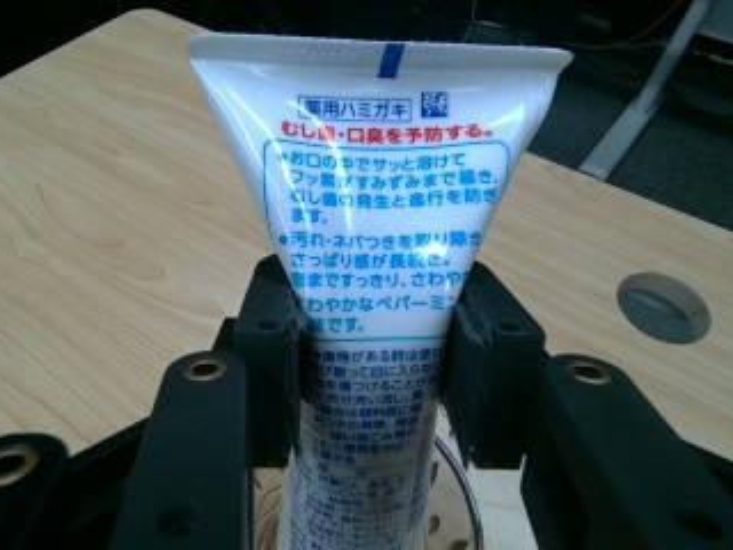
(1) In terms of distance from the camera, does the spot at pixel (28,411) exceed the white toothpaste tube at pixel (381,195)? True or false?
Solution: True.
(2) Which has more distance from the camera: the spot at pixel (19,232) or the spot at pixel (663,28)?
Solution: The spot at pixel (663,28).
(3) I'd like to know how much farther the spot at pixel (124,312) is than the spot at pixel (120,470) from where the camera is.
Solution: Approximately 8.6 inches.
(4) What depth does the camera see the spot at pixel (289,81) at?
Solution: Approximately 3.2 inches.
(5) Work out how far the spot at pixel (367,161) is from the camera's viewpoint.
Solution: Approximately 3.3 inches.
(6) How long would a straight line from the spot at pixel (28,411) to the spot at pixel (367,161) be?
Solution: Approximately 10.0 inches.
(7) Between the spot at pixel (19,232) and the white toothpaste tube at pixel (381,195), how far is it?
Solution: Approximately 13.0 inches.
